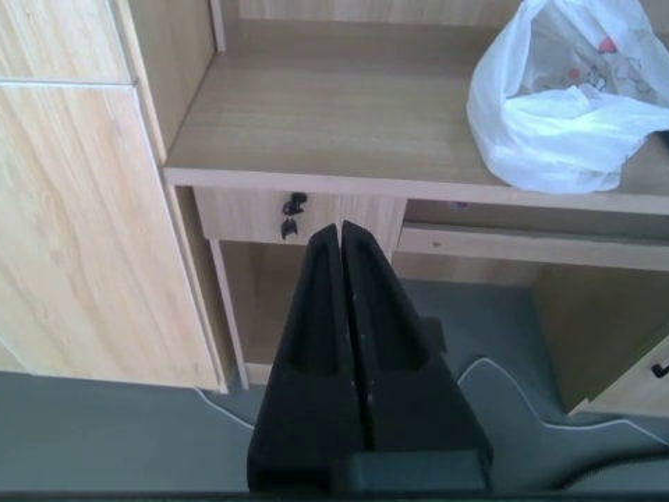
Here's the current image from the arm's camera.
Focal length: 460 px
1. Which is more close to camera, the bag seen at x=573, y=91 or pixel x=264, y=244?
It looks like the bag seen at x=573, y=91 is nearer.
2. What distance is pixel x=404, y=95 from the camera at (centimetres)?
That's 66.6 cm.
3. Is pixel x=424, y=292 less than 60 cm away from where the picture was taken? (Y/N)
N
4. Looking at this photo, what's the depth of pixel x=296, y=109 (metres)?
Approximately 0.625 m.
